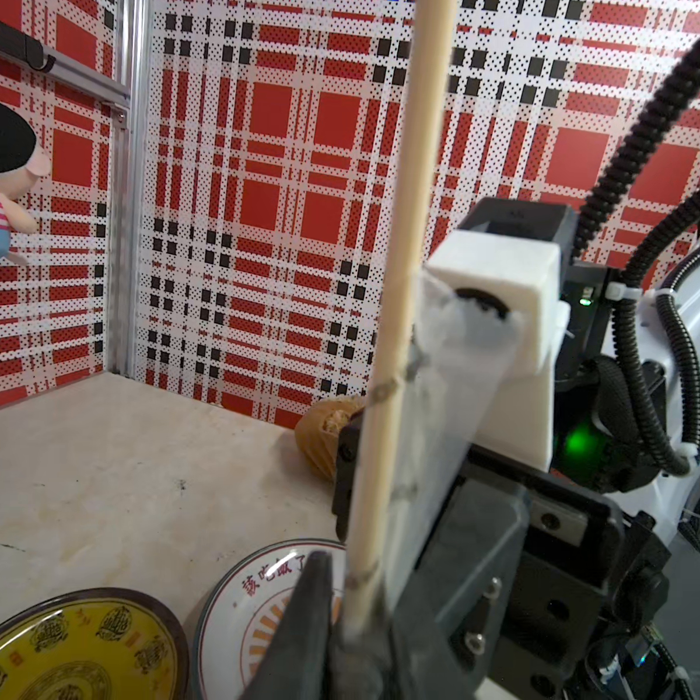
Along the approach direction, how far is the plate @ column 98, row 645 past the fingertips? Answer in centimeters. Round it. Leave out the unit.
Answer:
11
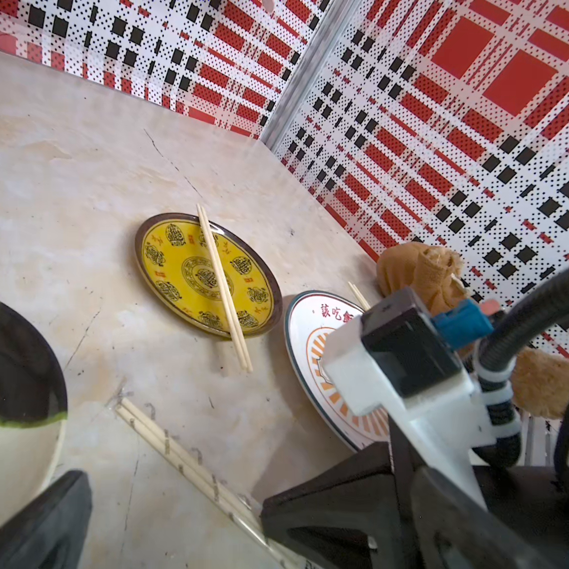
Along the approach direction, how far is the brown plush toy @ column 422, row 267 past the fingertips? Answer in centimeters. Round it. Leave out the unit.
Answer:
35
